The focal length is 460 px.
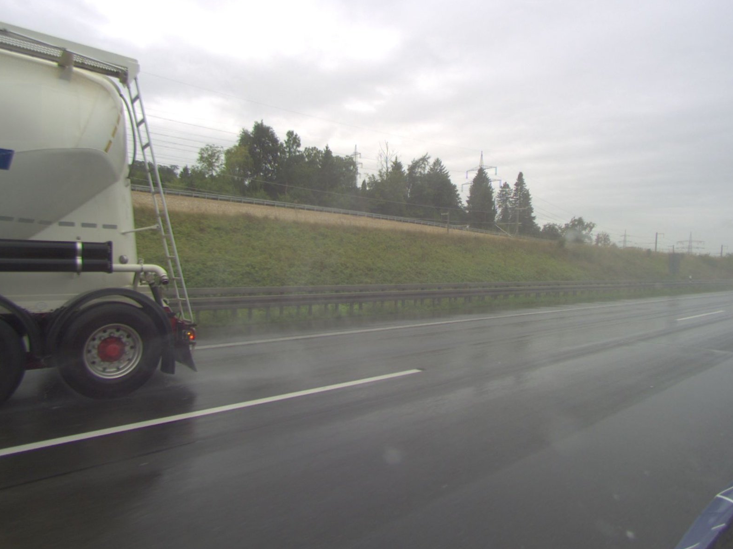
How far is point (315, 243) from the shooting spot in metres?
21.4

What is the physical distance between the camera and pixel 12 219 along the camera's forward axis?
15.2 feet

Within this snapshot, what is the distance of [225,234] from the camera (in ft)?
61.7

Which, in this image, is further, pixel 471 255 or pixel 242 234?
pixel 471 255

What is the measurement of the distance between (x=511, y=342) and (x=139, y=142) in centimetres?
713

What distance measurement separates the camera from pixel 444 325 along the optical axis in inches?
439

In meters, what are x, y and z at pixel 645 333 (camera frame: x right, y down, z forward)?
(6.47, 1.31, 10.74)

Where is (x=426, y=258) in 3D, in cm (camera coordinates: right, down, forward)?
(325, -85, 2493)

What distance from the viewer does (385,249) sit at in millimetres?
24119

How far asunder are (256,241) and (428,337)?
11.6 meters

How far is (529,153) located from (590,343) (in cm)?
789

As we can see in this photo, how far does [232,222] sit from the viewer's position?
20.0 meters

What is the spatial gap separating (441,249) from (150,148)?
23.0 meters

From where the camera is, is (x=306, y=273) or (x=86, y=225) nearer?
(x=86, y=225)

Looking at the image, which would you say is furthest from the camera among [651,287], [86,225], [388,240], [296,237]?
[651,287]

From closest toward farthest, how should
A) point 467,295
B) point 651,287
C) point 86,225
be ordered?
point 86,225 < point 467,295 < point 651,287

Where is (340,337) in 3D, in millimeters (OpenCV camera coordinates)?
(-564, 1299, 9893)

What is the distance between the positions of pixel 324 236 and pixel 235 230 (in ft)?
15.8

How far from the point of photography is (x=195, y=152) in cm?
594

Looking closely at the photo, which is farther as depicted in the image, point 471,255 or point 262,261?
point 471,255

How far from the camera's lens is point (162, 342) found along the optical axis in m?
5.49

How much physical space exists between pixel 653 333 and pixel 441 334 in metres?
4.76

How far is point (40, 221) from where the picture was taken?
190 inches
